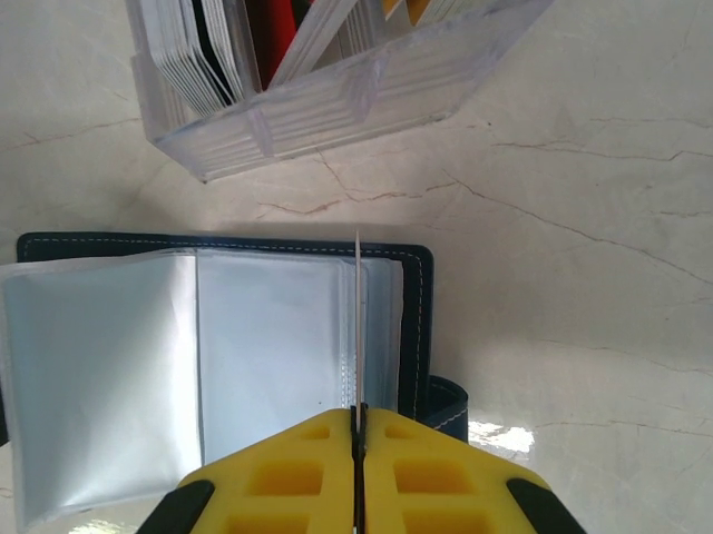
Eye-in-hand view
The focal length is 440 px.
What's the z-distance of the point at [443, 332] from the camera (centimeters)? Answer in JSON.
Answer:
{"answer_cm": 14.5}
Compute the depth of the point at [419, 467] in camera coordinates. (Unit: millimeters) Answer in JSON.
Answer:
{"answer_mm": 71}
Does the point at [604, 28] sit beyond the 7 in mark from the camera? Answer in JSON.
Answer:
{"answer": false}
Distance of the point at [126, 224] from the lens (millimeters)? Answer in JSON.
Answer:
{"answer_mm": 172}
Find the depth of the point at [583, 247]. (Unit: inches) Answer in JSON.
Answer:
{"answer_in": 5.2}
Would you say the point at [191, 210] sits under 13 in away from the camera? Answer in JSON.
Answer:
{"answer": true}
